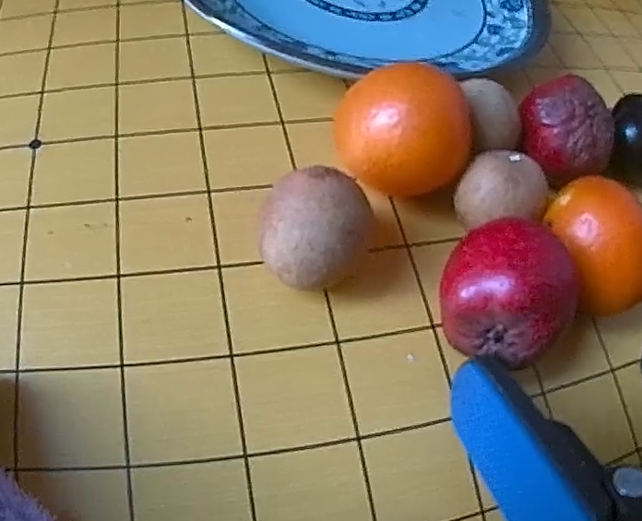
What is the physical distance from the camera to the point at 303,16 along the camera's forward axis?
7.08 inches

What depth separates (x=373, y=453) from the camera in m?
0.11

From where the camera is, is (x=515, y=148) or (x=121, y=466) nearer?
(x=121, y=466)

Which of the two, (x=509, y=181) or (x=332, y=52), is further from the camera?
(x=332, y=52)

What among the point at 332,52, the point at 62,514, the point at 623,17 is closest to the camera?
the point at 62,514

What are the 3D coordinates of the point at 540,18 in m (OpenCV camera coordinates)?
(0.086, -0.086, 0.187)

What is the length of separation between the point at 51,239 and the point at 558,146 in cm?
13.6

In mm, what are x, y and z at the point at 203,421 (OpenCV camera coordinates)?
(-23, 34, 112)

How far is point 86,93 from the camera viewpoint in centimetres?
15.3

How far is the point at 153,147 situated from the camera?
14.6 centimetres

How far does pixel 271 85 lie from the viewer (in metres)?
0.17

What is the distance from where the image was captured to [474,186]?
0.428ft

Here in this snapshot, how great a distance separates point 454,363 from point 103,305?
3.19 inches

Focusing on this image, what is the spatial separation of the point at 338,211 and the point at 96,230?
0.198 feet

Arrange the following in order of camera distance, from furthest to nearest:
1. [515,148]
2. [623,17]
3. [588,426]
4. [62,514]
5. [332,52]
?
[623,17]
[332,52]
[515,148]
[588,426]
[62,514]

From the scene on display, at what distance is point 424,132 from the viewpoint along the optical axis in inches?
5.06

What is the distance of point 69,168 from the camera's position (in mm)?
139

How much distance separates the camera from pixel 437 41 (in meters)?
0.18

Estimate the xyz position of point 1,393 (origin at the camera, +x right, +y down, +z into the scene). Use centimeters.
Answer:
(-6.7, 3.1, 10.5)

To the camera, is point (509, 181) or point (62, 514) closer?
point (62, 514)

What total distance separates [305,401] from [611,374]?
81 millimetres

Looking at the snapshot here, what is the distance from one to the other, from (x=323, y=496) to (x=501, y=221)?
67mm
